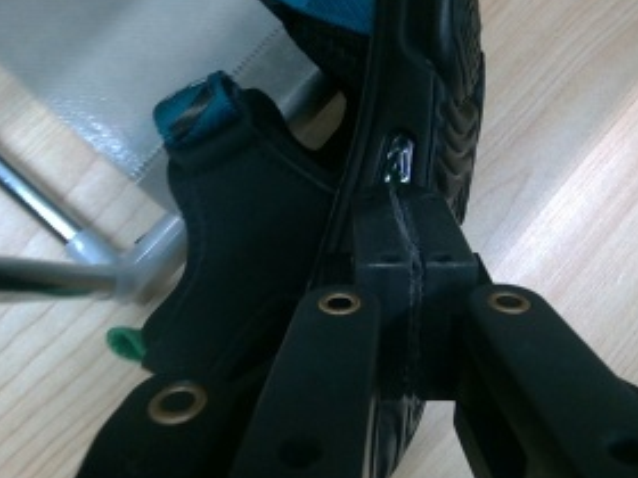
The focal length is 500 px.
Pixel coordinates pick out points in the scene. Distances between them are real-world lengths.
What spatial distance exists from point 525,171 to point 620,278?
0.189 feet

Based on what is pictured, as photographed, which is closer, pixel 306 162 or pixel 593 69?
pixel 306 162

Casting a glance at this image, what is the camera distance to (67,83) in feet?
0.613

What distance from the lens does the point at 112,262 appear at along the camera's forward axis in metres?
0.175

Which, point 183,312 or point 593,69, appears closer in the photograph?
point 183,312

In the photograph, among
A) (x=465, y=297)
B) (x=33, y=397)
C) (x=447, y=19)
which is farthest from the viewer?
(x=33, y=397)

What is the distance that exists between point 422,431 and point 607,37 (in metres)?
0.176

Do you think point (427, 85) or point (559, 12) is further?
point (559, 12)

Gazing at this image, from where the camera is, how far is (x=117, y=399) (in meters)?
0.180

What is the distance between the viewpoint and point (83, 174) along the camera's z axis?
18.5cm

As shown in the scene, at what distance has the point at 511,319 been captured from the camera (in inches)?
2.87

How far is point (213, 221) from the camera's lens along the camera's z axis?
0.134m

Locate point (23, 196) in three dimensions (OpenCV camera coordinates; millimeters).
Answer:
(-101, -15, 179)

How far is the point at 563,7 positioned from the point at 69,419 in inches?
9.68

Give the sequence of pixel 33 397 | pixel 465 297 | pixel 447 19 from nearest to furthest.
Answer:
pixel 465 297 → pixel 447 19 → pixel 33 397

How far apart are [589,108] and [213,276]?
164 millimetres

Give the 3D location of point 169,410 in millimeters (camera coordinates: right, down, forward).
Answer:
(-18, 21, 63)

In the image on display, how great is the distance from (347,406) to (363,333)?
0.049 feet

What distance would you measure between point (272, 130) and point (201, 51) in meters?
0.075

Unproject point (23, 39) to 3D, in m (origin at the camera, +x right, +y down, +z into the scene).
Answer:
(-0.106, -0.072, 0.187)

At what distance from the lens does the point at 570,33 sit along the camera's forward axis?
194mm

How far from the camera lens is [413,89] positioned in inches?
4.45

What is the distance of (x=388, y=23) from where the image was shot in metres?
0.109
